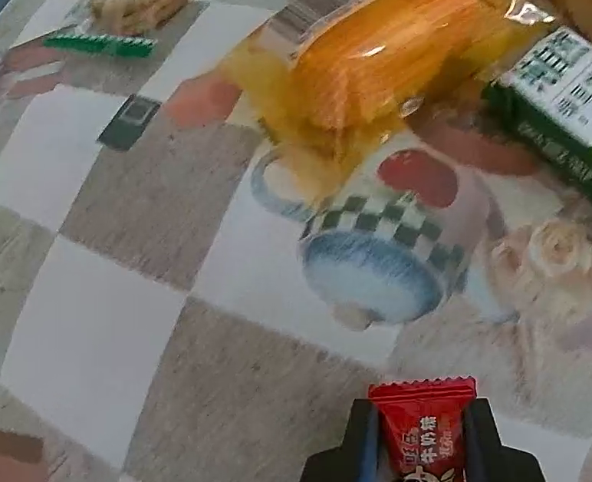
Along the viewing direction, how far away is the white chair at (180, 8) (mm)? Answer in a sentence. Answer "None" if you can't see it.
None
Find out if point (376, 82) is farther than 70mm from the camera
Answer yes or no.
Yes.
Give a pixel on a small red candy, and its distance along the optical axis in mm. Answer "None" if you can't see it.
(422, 457), 99mm
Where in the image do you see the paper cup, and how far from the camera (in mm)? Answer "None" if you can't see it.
None
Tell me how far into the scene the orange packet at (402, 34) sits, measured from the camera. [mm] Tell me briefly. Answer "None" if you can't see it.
130mm from the camera.
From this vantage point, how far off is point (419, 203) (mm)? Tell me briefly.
Maybe 146mm.
